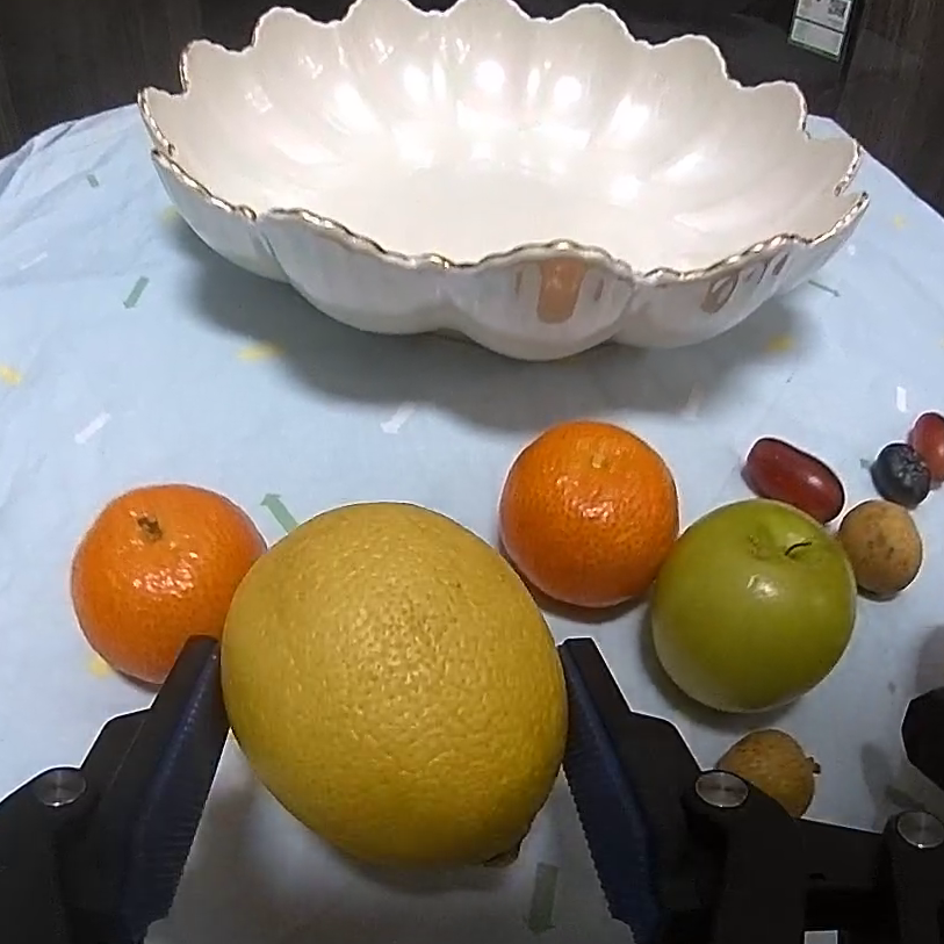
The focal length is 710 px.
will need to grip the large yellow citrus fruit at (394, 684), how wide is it approximately 0.050 m
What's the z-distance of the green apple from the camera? approximately 0.128 m
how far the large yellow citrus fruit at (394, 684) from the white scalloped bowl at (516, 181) approximately 0.280 m
